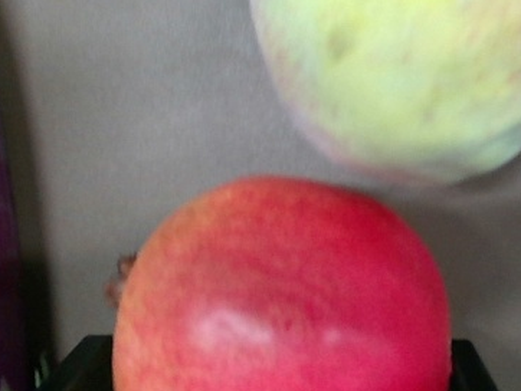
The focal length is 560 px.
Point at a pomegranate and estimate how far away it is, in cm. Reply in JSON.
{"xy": [282, 334], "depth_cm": 10.6}
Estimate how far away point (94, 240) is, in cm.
18.5
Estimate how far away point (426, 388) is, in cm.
11.5
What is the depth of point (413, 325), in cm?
11.5
